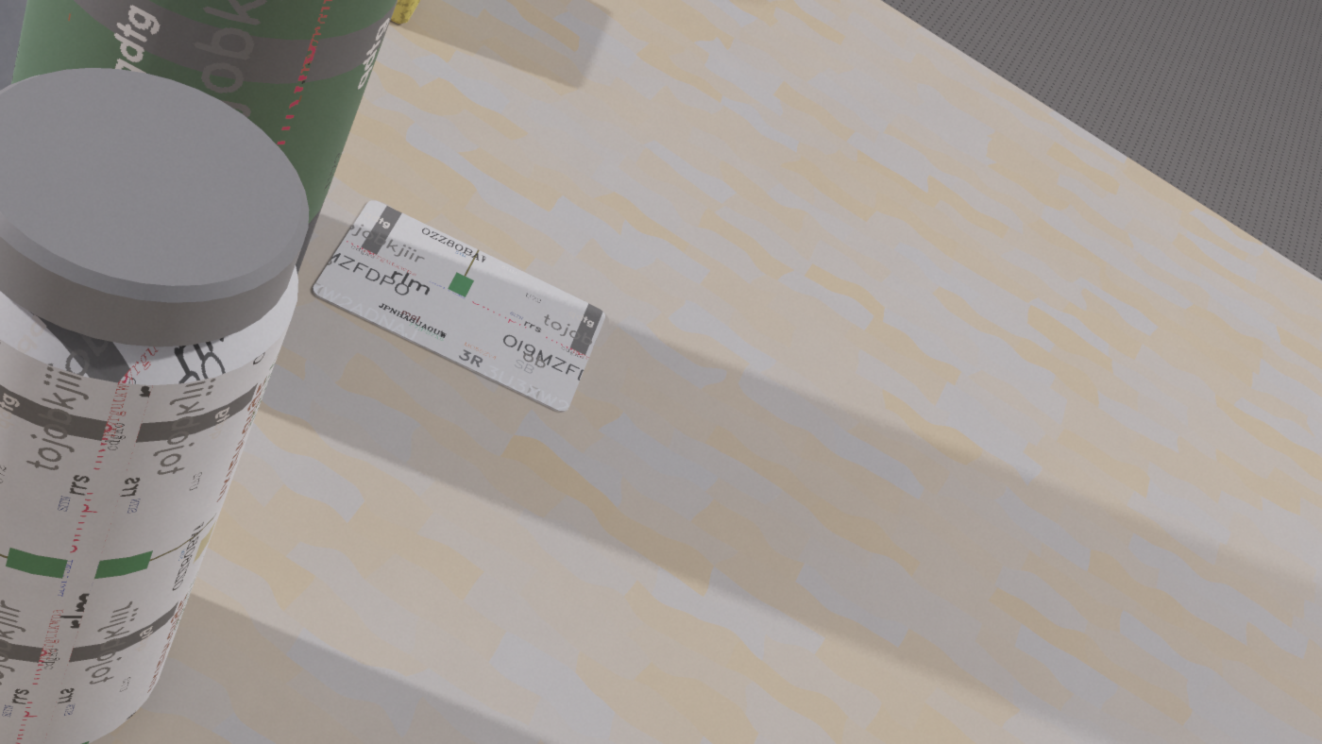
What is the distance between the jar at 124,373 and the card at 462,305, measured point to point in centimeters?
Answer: 24.7
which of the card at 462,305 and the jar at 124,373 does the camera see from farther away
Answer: card
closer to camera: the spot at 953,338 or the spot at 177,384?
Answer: spot at 177,384
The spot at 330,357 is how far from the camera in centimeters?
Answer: 50.2
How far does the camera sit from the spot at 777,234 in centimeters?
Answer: 63.8
